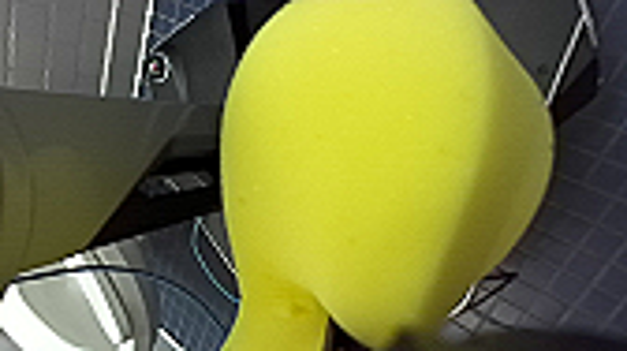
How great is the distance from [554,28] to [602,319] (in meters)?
0.56

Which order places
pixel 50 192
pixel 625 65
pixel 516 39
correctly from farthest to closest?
pixel 625 65, pixel 516 39, pixel 50 192

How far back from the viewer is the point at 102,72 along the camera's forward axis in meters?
1.04

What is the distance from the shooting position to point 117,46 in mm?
1016

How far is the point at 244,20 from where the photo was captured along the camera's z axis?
54.6 centimetres

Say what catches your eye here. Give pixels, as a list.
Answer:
- sponge [375, 177]

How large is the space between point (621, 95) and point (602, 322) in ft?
1.32

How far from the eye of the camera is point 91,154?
0.15 meters

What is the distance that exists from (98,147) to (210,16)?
452mm

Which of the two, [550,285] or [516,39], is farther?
[550,285]

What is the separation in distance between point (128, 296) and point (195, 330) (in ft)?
1.88

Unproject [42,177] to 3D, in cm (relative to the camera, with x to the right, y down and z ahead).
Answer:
(-10.3, 0.0, 12.7)

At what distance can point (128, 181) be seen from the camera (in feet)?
0.56

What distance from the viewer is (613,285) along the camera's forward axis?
0.57m

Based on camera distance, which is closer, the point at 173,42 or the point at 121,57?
the point at 173,42

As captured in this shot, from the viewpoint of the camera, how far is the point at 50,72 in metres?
0.94

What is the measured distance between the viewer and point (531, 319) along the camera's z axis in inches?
24.82

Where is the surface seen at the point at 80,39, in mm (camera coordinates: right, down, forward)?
(-661, -411, 954)
